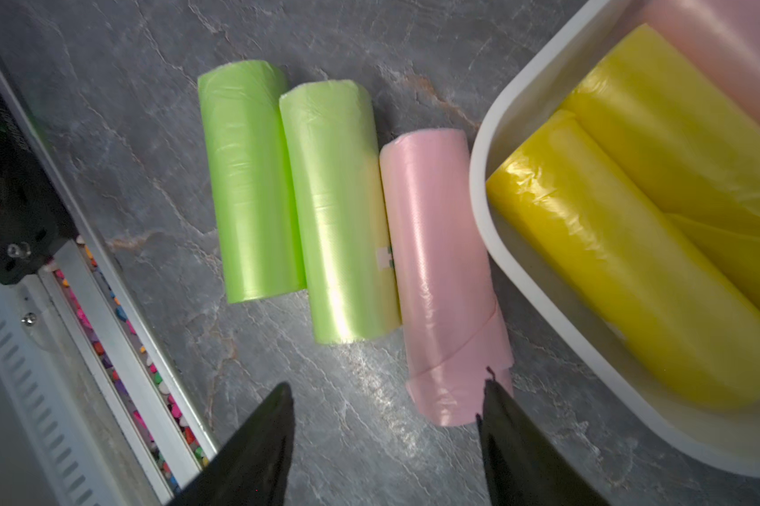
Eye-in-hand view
<question>To keep clear of the yellow roll located at (695, 331), should the operator jog the gripper to the left or right, as seen in the camera image?</question>
<answer>left</answer>
<question>Would a hand coming straight in from the left edge of the frame pass the pale green roll located at (327, 114)'s horizontal position before reaching the pink roll located at (455, 331)'s?</question>
<answer>yes</answer>
<question>Would shifting the gripper slightly leftward, as seen by the camera, bring it nearer to the yellow roll located at (695, 331)?</question>
<answer>no</answer>
<question>If the pink roll located at (455, 331) were moved slightly leftward in the frame, would it get farther from the pale green roll located at (327, 114) in the image?</question>
<answer>no</answer>
